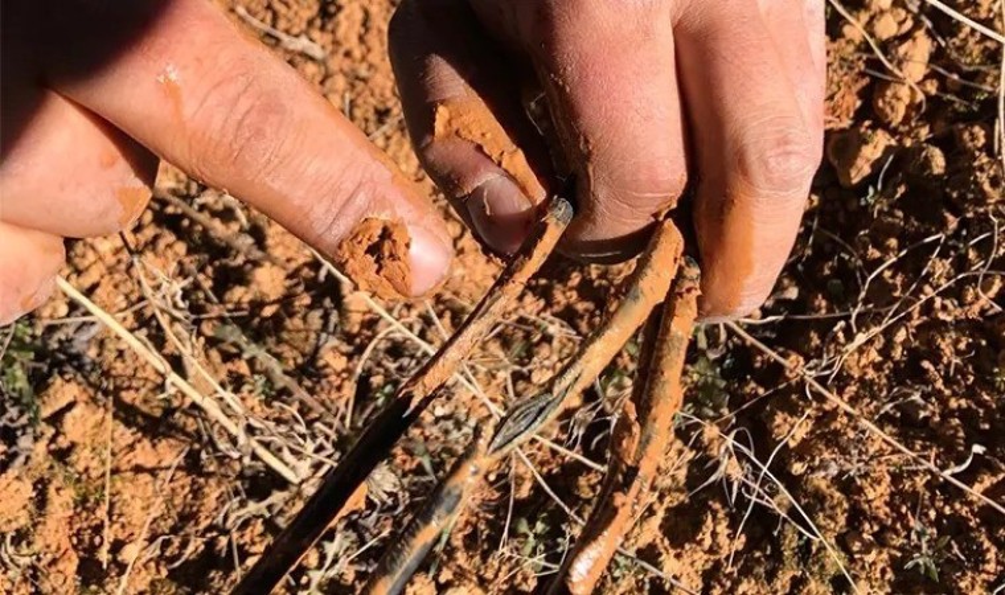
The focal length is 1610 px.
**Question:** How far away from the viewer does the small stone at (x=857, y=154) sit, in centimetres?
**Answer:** Approximately 31.9 cm.

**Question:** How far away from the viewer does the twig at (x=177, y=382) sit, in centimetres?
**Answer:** Approximately 32.4 cm.

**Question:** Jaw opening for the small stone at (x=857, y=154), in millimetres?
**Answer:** Something like 13 mm.

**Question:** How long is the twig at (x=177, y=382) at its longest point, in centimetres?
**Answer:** close to 6.3 cm

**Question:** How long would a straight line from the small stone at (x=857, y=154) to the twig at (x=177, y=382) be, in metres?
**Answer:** Around 0.144 m.

